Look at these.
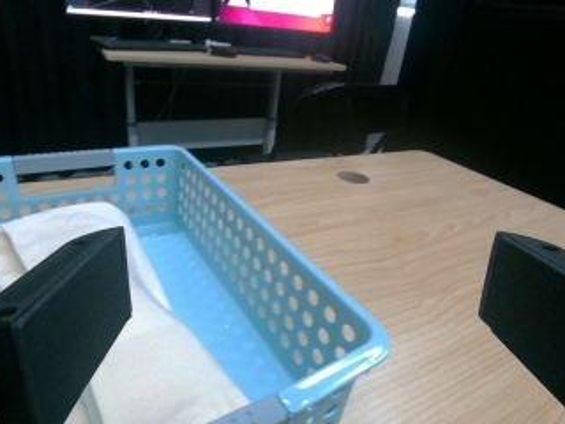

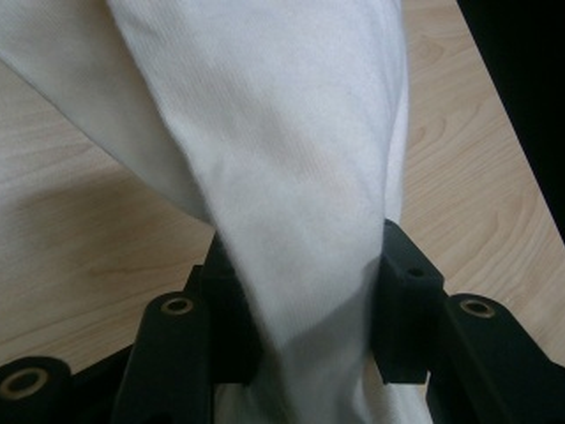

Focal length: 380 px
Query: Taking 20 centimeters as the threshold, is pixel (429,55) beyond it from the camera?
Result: yes
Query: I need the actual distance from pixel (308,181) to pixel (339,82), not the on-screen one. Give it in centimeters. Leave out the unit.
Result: 2.0
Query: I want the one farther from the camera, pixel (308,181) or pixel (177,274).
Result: pixel (177,274)
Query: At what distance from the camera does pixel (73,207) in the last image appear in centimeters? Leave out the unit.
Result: 17.4
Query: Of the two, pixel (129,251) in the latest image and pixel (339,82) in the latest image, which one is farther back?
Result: pixel (129,251) in the latest image
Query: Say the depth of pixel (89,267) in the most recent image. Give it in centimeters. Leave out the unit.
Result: 17.2
